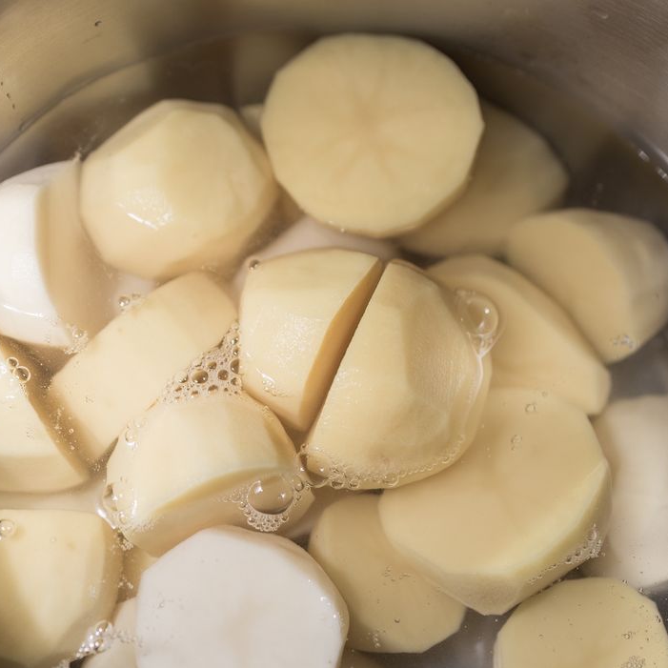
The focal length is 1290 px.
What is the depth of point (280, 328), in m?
0.302
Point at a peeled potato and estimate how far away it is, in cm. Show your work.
Pixel: (401, 391)
Endpoints: (362, 488), (440, 288)
Span in the image = sqrt((440 - 362)^2 + (488 - 288)^2) = 215 px
True span ≈ 5.0 cm
Distance = focal length * true span / span in the image = 1290 * 5.0 / 215 = 30.0 cm
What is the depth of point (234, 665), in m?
0.289
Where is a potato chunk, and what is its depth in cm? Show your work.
Pixel: (506, 505)
Endpoints: (425, 576), (591, 430)
Span in the image = sqrt((591 - 425)^2 + (576 - 430)^2) = 221 px
True span ≈ 5.2 cm
Distance = focal length * true span / span in the image = 1290 * 5.2 / 221 = 30.4 cm
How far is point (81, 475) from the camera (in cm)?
30.8
